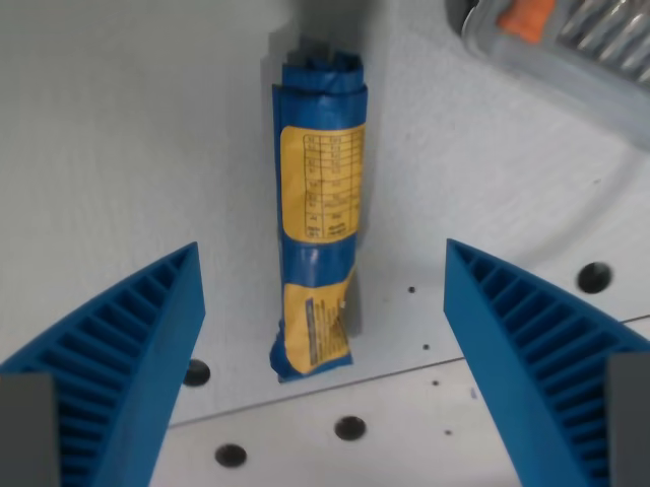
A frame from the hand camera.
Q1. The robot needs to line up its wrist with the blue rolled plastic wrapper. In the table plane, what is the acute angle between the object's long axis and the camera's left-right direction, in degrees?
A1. 89

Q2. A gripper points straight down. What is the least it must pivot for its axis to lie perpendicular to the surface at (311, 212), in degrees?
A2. 9

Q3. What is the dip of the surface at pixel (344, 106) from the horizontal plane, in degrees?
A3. 19

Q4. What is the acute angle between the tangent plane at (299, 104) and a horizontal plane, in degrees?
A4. 32

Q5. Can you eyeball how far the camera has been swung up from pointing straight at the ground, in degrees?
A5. 27

